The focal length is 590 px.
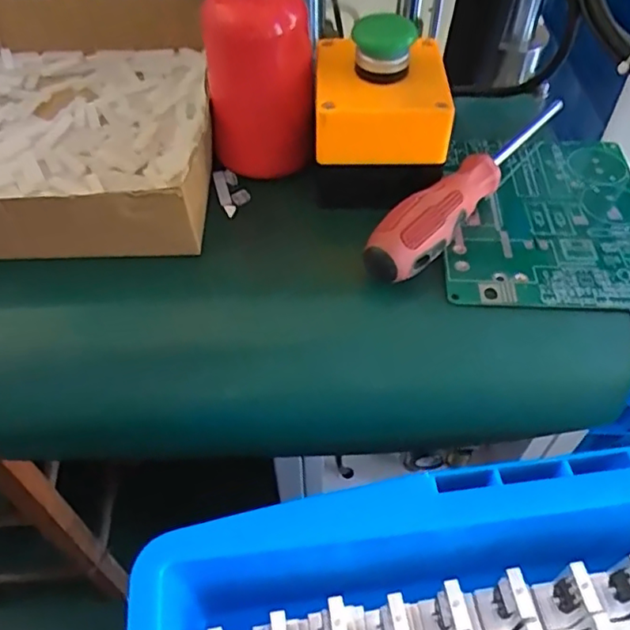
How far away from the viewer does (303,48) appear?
0.339 meters

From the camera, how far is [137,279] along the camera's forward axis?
0.328m

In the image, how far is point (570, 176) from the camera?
37.6 cm

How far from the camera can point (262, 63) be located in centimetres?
32.9

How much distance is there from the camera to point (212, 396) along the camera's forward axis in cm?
31.9

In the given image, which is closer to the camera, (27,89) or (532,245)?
(532,245)

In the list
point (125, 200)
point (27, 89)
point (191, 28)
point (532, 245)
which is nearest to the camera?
point (125, 200)

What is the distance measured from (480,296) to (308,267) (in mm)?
100

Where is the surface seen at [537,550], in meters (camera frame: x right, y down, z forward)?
(0.134, 0.142, 0.349)

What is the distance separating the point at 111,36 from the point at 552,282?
43.1 centimetres

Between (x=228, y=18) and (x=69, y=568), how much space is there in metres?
0.944

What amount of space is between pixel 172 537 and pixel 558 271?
24.4 centimetres

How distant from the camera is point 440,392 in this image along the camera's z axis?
0.311 meters

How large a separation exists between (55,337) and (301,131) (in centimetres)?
20.1

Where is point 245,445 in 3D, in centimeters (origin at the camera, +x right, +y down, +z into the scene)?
(-4.0, 7.5, 33.7)

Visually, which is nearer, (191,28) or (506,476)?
(506,476)

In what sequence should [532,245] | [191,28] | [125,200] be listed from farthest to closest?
[191,28], [532,245], [125,200]

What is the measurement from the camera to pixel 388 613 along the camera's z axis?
305 mm

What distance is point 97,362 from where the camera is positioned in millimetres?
321

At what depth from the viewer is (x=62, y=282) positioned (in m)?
0.327

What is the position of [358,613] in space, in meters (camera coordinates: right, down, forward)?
(0.025, 0.173, 0.333)

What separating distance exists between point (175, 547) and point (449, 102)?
26.4cm

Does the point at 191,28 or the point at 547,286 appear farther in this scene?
the point at 191,28
